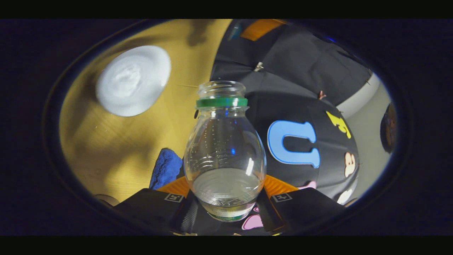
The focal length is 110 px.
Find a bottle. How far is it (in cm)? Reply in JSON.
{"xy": [225, 156], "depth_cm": 7.1}
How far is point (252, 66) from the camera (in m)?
0.490
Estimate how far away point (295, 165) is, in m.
0.421
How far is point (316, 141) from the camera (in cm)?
44.0
